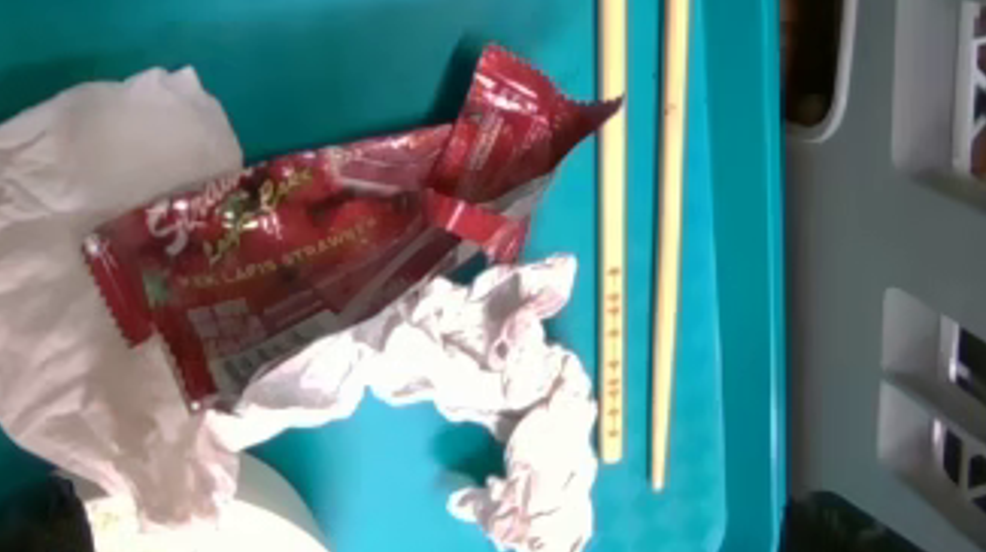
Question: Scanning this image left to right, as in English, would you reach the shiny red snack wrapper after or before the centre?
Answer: before

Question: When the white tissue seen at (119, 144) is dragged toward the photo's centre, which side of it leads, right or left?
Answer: right

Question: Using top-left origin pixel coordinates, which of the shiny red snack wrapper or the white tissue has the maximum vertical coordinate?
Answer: the shiny red snack wrapper

